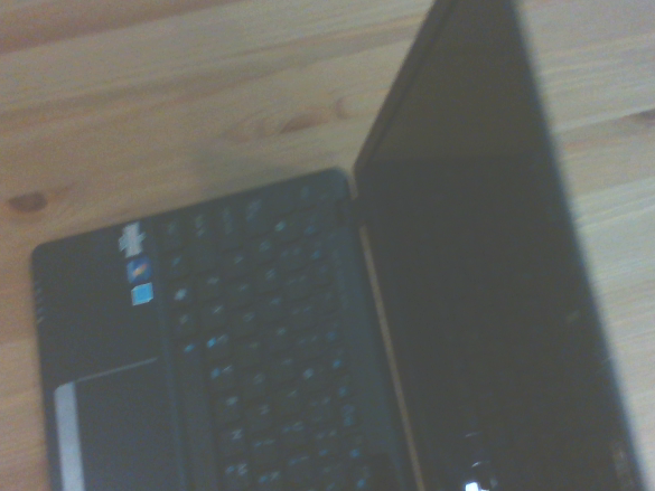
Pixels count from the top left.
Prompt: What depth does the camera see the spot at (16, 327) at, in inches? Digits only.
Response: 16.4

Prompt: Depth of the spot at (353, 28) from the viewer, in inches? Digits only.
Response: 19.0

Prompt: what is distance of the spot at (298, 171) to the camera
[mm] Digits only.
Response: 450

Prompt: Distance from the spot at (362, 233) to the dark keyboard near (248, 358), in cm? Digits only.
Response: 10.6

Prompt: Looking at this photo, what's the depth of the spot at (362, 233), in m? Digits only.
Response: 0.430

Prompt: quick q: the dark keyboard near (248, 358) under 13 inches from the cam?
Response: No

